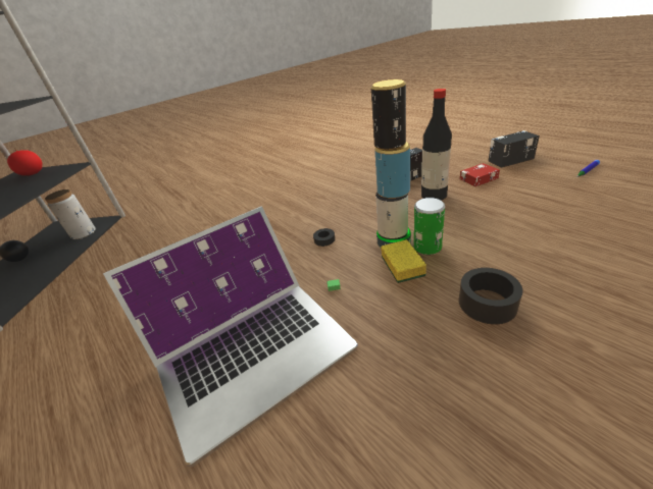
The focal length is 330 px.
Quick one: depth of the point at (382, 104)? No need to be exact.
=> It's about 0.63 m away.
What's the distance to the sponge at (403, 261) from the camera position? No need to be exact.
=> Its depth is about 0.74 m.
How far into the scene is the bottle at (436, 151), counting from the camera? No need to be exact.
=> It's 0.90 m away.
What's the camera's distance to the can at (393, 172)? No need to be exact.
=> The depth is 0.70 m.
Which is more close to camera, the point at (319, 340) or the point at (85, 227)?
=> That would be the point at (319, 340).
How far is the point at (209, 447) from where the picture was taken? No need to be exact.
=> Looks like 0.49 m.
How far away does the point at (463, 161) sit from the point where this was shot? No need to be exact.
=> That's 1.19 m.
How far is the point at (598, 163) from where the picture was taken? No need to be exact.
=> Somewhere near 1.02 m.
